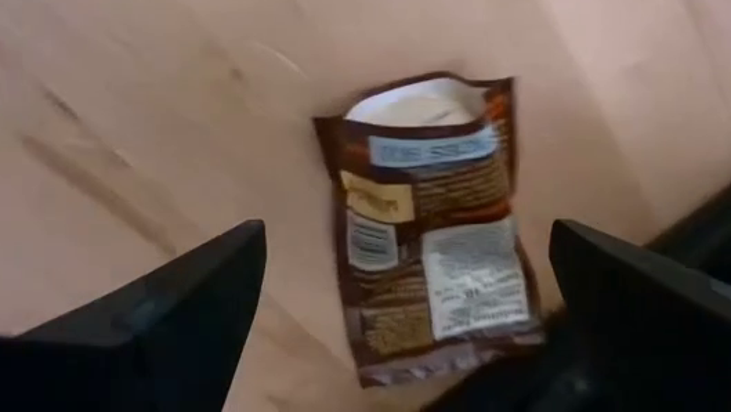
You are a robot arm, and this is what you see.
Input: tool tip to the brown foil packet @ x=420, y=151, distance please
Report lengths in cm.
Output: 4.2 centimeters
